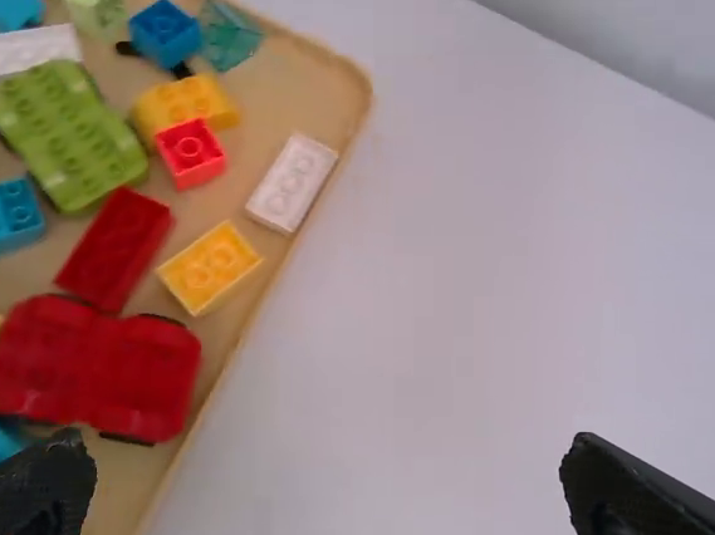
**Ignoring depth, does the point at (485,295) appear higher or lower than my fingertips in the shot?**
The point at (485,295) is higher in the shot.

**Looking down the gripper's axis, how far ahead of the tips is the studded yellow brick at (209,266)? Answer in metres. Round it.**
Around 0.17 metres forward.

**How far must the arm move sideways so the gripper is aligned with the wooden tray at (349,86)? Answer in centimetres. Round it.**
2 centimetres right, approximately.

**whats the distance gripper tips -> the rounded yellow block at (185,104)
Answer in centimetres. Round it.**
Distance is 26 centimetres.

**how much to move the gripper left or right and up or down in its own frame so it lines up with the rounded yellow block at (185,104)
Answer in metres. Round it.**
It's 0.08 metres left and 0.04 metres up.

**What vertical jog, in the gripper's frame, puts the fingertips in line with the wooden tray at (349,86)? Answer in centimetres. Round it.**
Move the gripper 4 centimetres up.

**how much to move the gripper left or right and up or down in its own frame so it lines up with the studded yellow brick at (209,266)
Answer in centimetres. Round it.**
Move 6 centimetres left and 4 centimetres down.

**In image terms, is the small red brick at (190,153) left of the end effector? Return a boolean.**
True

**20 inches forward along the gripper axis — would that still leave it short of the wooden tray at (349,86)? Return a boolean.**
False

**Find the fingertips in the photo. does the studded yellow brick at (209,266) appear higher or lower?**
In the photo, the studded yellow brick at (209,266) appears higher than the fingertips.

